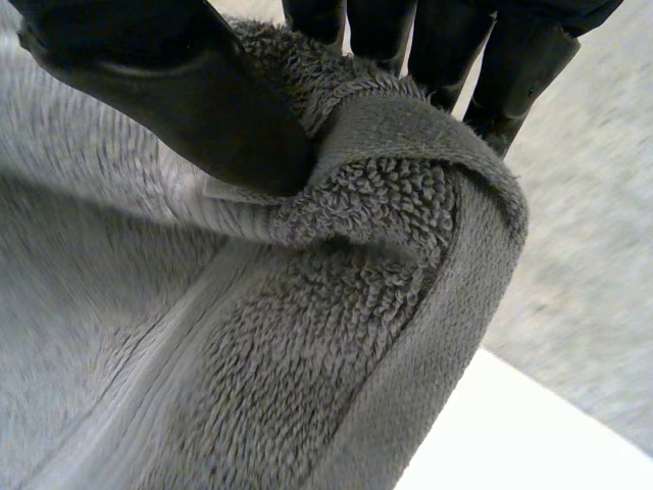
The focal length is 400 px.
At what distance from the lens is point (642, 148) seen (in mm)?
521

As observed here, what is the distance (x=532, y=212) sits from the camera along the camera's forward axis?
1.928ft

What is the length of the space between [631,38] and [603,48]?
2.9cm

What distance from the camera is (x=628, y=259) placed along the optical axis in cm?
54.5

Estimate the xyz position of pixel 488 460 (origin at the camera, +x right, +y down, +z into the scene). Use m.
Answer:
(0.176, 0.233, 0.423)

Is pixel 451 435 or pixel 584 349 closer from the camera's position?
pixel 451 435

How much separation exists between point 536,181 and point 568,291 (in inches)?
6.59

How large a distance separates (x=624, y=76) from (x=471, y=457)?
51.1cm

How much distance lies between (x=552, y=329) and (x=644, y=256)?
155 millimetres

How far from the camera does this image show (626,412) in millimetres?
571

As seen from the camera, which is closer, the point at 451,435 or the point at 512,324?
the point at 451,435

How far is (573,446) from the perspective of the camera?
1.654 feet

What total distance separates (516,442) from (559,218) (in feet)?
1.014

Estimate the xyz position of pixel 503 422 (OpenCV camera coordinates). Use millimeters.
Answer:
(222, 222, 491)

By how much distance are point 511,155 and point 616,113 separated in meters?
0.134

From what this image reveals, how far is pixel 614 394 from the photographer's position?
0.575 metres

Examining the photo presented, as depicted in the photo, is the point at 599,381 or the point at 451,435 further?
the point at 599,381

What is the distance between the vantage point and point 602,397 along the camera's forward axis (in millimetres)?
582

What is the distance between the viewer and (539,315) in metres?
0.602

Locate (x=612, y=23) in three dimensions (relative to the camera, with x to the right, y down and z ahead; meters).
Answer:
(0.375, -0.282, 0.516)

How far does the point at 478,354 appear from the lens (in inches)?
23.90
